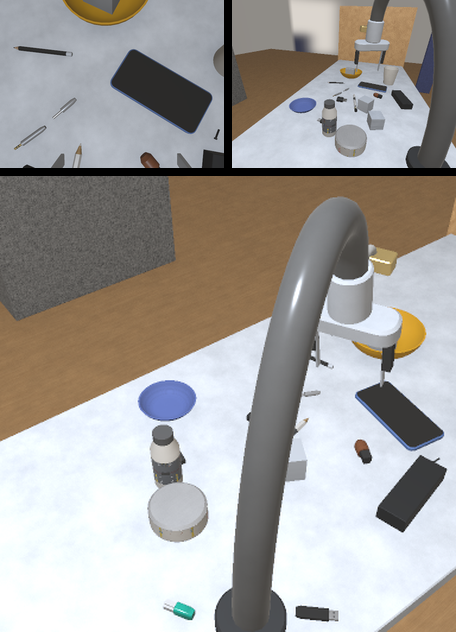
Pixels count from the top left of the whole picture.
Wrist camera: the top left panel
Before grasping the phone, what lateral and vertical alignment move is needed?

Right 2.6 inches / up 1.9 inches

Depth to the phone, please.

Roughly 10.7 inches

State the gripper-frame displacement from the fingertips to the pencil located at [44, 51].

Left 4.8 inches / up 4.4 inches / forward 5.2 inches

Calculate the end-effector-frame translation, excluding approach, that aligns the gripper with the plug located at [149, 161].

Right 1.7 inches / down 1.9 inches

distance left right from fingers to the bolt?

Right 5.9 inches

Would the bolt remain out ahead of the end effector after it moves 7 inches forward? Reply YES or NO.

NO

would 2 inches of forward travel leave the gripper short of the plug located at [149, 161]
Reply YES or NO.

YES

